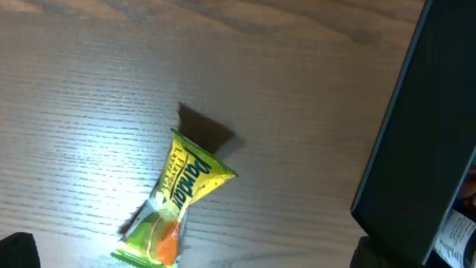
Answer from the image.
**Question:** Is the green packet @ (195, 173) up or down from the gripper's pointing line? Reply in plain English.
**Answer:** Move the gripper down.

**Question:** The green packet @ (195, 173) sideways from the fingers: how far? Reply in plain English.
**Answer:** Just about 0.3 centimetres to the right.

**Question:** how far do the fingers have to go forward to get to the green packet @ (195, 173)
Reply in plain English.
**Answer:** Approximately 12.9 centimetres.

